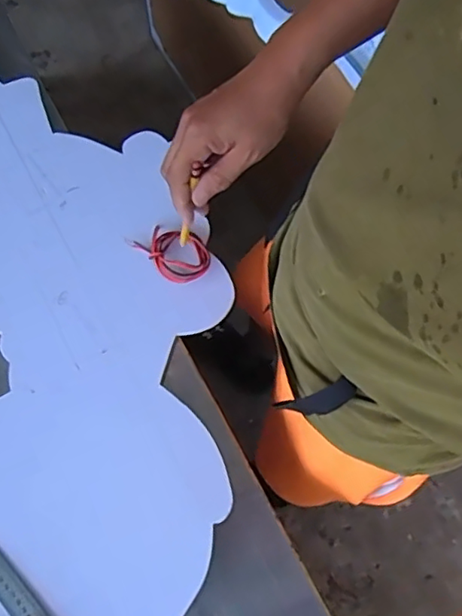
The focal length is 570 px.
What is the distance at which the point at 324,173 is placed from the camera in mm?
447

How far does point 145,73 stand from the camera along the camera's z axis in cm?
195.0

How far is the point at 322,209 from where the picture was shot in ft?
1.418

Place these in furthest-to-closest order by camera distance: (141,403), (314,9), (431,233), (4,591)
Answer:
(141,403)
(4,591)
(314,9)
(431,233)

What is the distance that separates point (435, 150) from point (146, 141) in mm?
594

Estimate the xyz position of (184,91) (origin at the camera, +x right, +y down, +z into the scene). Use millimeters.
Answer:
(-145, -648, 1710)

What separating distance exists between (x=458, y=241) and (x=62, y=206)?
62.0 cm

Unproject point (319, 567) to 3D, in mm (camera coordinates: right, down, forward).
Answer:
(191, 578, 1312)

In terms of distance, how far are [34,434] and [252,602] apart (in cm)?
66.9

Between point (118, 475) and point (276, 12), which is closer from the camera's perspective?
point (118, 475)

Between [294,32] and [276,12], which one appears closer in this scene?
[294,32]

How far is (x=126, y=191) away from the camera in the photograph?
794mm

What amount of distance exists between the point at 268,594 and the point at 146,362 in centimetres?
66.6

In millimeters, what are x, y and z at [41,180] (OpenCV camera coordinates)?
(-274, -183, 801)

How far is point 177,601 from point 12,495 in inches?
8.45

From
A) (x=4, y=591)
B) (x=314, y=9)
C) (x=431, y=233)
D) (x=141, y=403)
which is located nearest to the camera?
(x=431, y=233)

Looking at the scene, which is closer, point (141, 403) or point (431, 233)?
point (431, 233)

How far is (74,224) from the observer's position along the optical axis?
775mm

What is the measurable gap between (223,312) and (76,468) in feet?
0.846

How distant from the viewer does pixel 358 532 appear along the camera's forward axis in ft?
4.460

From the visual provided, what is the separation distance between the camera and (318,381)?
568mm

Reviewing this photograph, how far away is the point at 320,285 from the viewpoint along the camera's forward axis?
442 mm

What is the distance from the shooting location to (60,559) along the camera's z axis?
616 mm
